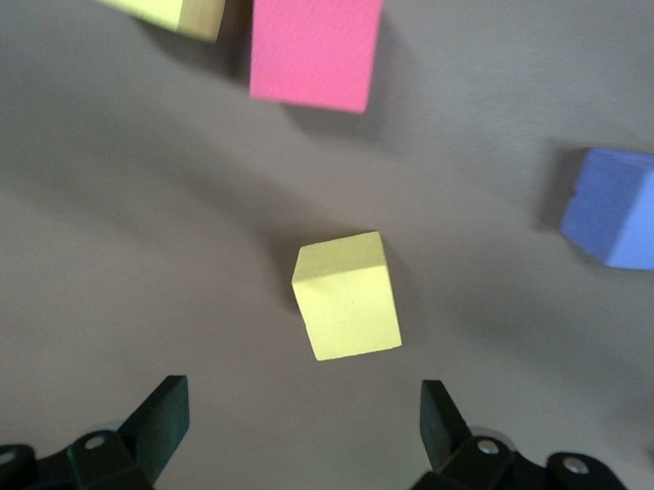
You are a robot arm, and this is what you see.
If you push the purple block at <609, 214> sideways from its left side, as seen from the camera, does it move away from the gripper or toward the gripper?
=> Away from the gripper.
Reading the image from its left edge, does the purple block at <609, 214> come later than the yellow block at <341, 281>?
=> Yes.
